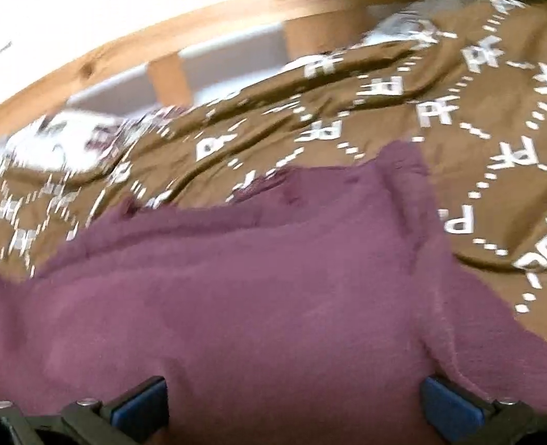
1. With the garment at column 242, row 290 as zero, what's the depth of the spot at pixel column 373, row 57, in cm?
10.5
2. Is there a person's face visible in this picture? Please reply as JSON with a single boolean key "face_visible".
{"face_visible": false}
3. Now find how far the spot at pixel column 236, row 308 is from the garment at column 242, row 290. Answer in cm.
1.3
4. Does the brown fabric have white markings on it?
Yes, it does.
5. Could you tell me how far apart the spot at pixel column 526, row 26 and the spot at pixel column 80, row 38 really are, in cm?
59.2
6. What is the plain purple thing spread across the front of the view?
A piece of cloth, possibly a garment
